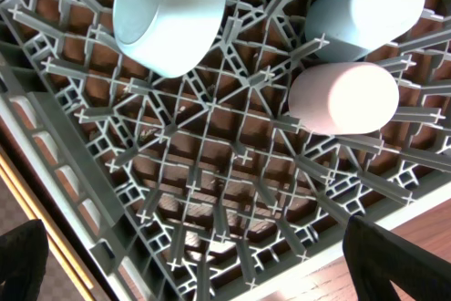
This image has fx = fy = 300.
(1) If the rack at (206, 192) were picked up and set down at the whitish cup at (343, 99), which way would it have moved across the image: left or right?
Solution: right
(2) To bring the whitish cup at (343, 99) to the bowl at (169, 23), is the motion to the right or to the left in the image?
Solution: left
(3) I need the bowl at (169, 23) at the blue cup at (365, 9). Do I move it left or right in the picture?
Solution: right
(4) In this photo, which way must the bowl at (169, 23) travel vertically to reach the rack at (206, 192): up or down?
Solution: down
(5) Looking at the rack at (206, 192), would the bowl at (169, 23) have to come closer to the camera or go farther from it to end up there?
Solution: farther
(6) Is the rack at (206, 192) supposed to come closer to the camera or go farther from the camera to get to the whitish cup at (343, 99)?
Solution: closer
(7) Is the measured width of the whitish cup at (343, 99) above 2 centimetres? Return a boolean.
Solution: true
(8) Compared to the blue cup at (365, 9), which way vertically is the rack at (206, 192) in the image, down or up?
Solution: down
